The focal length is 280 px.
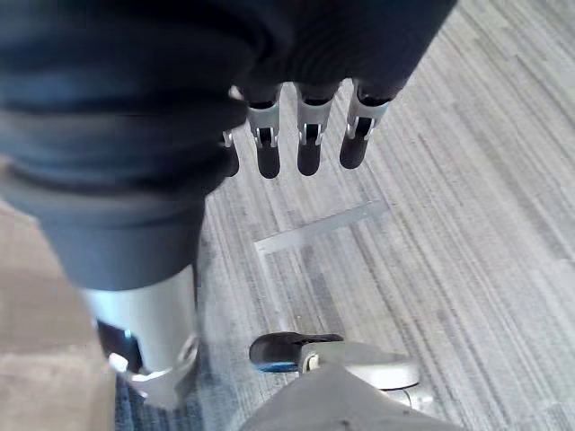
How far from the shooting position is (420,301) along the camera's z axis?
0.539 m

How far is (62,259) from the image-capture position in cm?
6.1

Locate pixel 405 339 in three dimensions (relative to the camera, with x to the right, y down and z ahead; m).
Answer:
(0.240, 0.202, 0.518)

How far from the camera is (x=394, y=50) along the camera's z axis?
7.1cm

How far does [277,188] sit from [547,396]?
0.615 m

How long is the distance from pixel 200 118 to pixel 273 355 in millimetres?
494

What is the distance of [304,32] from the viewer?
61mm

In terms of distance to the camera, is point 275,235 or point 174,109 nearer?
point 174,109

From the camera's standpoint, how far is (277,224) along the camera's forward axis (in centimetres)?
60.4

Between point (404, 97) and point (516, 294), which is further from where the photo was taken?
point (404, 97)

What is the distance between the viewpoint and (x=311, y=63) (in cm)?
7.0

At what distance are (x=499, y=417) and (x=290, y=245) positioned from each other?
1.503 ft

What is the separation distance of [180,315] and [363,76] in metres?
0.081

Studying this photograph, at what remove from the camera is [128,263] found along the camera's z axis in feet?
0.199

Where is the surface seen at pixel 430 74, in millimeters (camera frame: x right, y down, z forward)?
(381, -375, 691)

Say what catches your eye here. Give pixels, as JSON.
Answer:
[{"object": "pale flat strip", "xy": [321, 226]}]

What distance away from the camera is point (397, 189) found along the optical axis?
2.004ft

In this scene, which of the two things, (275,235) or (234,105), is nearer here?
(234,105)
